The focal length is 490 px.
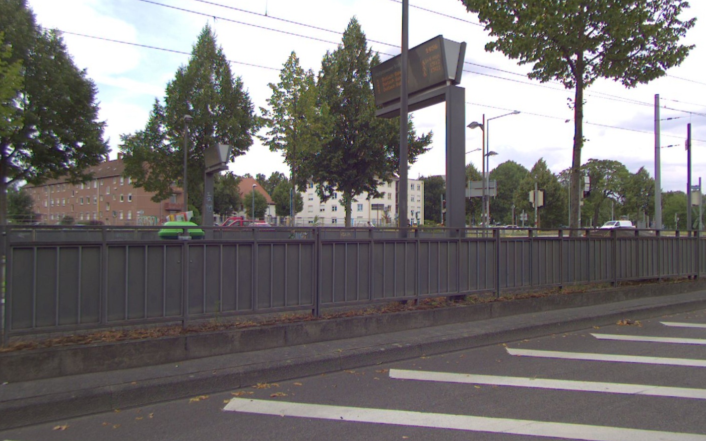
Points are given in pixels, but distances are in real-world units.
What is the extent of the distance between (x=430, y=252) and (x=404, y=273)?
19.6 inches

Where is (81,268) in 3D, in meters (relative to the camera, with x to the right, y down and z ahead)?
(-2.34, 0.39, 4.15)

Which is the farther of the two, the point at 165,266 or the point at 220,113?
the point at 220,113

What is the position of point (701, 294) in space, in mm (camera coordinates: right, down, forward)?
(6061, 1241, 8709)

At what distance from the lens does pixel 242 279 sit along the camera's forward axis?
16.1ft

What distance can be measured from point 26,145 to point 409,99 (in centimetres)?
2392

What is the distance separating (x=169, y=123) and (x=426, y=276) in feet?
76.7

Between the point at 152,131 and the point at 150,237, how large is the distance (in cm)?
2531

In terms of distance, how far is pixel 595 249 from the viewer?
8175mm

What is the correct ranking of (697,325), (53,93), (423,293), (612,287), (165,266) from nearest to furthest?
(165,266) < (423,293) < (697,325) < (612,287) < (53,93)

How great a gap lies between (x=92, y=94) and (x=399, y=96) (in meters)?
22.6

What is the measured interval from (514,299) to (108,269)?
515 centimetres

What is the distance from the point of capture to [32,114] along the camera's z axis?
22763 mm

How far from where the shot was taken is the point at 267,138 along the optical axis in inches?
701

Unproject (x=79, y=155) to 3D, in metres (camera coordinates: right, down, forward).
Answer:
(-13.90, -3.17, 24.40)

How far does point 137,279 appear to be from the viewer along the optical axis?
441cm

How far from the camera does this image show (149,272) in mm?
4431

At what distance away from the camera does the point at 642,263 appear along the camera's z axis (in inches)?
353

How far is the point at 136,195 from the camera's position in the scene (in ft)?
254

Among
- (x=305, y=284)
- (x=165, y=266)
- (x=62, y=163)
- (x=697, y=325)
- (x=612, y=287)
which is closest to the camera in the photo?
(x=165, y=266)

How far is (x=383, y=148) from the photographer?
107 feet

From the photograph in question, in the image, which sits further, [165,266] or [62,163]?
[62,163]

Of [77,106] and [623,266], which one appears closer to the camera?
[623,266]
